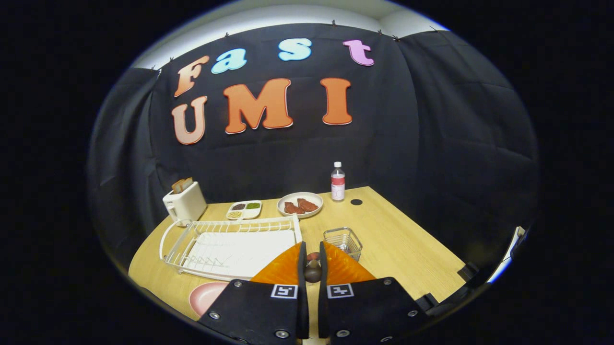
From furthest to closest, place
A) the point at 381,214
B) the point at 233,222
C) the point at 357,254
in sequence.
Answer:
the point at 381,214 → the point at 233,222 → the point at 357,254

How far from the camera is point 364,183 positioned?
882mm

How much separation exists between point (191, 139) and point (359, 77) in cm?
102.0

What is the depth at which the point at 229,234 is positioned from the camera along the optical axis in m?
0.46

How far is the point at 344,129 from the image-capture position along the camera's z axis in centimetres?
76.4

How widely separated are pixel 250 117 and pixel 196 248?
0.70 meters

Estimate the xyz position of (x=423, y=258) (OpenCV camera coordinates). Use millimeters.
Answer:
(288, 233, 273)

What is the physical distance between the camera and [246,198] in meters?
0.83

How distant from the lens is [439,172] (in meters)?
0.66

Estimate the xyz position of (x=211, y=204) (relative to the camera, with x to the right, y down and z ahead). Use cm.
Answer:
(-53.2, 15.5, 70.8)

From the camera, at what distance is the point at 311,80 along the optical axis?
2.122ft

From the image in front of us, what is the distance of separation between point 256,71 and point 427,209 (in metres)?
1.35

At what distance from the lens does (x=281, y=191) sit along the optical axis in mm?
842

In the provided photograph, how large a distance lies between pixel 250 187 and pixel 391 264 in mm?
769

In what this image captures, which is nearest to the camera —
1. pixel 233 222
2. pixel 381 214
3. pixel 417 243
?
pixel 417 243

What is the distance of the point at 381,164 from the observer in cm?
83.5

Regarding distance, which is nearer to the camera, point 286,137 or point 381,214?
point 381,214

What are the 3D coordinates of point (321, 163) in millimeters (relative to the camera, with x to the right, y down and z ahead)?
(51, -95, 814)

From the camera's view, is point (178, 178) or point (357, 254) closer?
point (357, 254)

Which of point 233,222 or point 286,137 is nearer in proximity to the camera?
point 233,222

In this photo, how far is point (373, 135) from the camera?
787mm

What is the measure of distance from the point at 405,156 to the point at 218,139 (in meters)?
1.05

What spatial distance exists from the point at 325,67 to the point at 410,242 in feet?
3.11
